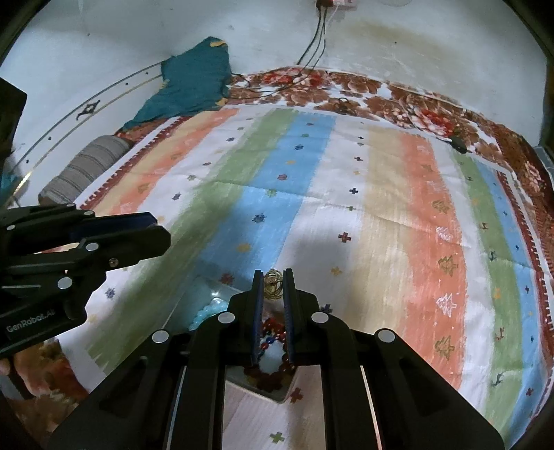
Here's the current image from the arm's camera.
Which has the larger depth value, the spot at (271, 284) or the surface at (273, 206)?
surface at (273, 206)

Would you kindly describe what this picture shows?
A black gripper holds a small gold-coloured item in front of an open container of beaded jewellery on a bed with a colourful striped cover, with a teal pillow and a grey cushion near the far left edge.

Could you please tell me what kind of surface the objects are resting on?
A bed with a striped, star-patterned cover

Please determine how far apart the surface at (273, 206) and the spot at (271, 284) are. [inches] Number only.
10.0

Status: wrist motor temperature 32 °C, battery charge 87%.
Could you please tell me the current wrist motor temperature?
The wrist motor temperature is 32 °C.

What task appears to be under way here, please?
Moving a small gold-coloured item at an open container

